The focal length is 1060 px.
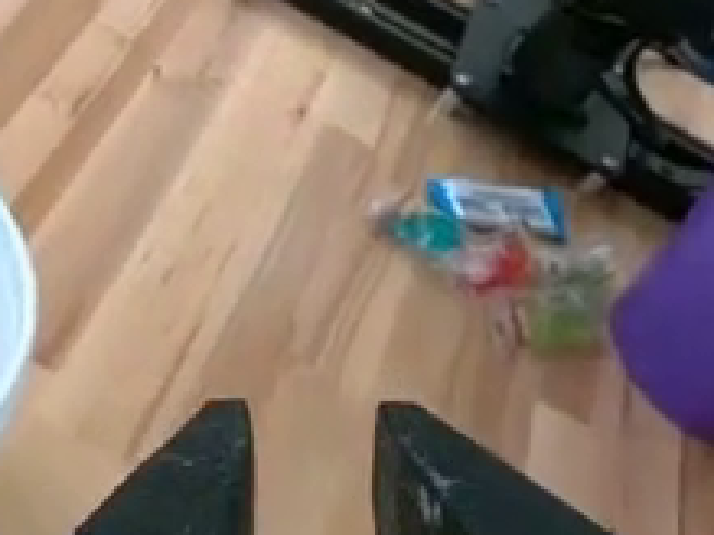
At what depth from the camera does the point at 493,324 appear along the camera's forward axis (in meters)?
0.59

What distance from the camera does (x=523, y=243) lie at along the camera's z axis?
636 mm

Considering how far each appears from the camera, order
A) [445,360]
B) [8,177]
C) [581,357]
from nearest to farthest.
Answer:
[8,177]
[445,360]
[581,357]

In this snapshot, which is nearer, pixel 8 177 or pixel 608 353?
pixel 8 177

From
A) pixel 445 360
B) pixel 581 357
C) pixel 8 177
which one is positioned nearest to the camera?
pixel 8 177

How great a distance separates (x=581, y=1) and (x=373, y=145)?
0.495 ft

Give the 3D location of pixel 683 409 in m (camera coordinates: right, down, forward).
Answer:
(0.175, 0.078, 0.601)

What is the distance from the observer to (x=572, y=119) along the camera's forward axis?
70.2cm

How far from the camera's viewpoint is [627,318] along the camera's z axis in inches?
24.42

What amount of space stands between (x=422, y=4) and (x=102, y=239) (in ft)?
1.05

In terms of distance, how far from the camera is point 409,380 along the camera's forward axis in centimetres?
54.1

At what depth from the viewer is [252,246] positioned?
0.55 metres

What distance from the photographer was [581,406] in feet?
1.92

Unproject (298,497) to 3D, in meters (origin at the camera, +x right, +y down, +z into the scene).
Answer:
(-0.027, 0.102, 0.469)

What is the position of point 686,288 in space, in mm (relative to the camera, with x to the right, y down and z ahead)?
(169, 11, 576)

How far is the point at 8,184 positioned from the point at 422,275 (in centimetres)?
22.9

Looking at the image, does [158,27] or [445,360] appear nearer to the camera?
[445,360]

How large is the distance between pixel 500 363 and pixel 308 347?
114mm

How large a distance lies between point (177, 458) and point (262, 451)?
393 mm

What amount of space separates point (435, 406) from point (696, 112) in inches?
15.68

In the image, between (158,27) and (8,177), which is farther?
(158,27)

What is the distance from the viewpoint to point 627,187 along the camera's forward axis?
28.29 inches

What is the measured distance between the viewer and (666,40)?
645mm
